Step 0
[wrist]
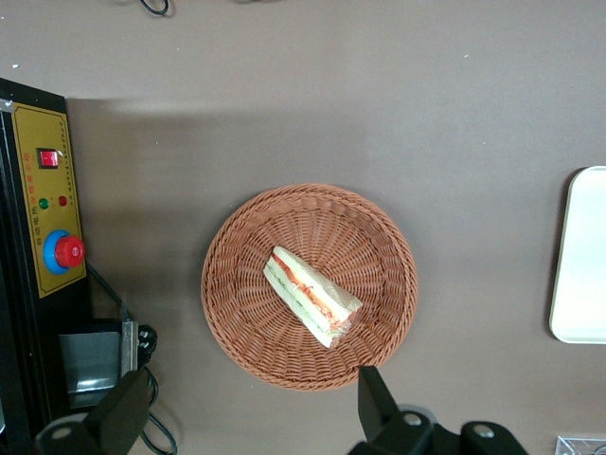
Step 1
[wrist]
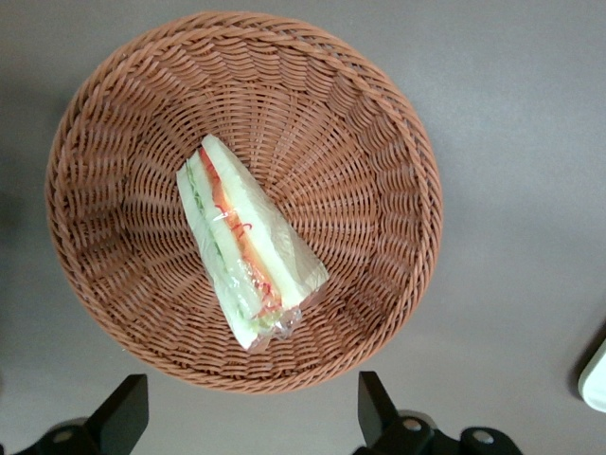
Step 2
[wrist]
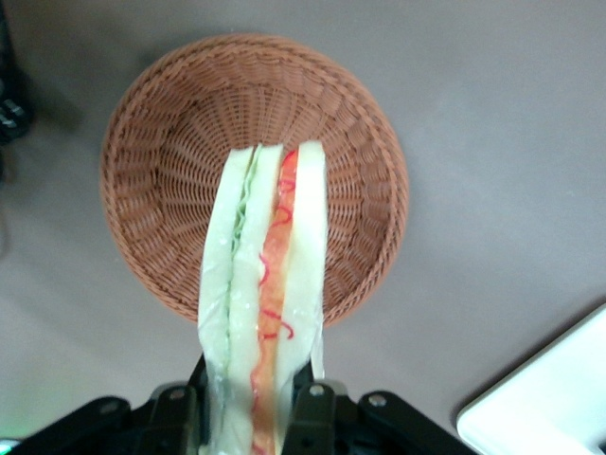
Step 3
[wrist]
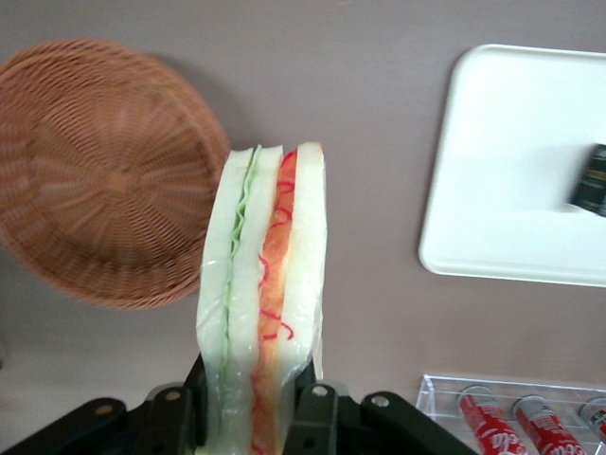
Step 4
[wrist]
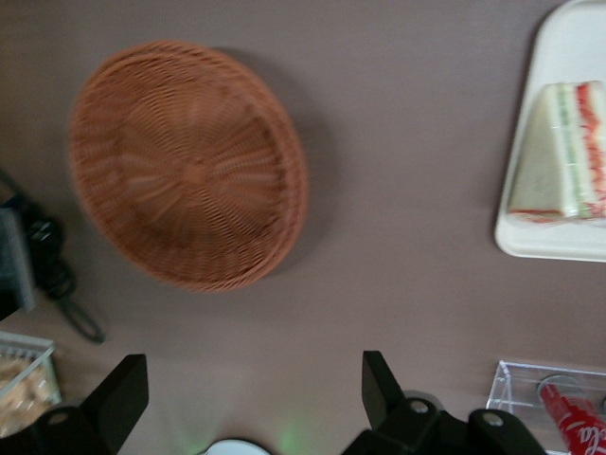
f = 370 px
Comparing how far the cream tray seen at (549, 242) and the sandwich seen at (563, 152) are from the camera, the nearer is the sandwich.
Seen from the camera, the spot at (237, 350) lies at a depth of 58.8 cm.
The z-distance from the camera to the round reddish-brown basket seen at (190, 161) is 45.3 cm.
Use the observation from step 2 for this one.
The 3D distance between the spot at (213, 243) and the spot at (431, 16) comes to 30.7 cm.
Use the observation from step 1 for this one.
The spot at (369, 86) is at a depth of 23.6 cm.
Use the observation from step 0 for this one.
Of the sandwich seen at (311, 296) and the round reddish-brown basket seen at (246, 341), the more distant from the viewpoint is the round reddish-brown basket.
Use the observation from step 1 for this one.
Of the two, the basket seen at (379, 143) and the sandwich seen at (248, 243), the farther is the basket.
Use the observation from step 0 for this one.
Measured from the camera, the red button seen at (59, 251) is 45.5 cm away.
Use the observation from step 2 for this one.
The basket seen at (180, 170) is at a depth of 38.0 cm.
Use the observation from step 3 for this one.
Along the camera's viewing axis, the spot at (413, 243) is 46.6 cm out.
